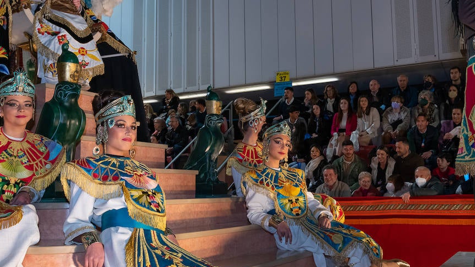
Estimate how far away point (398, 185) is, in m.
5.039
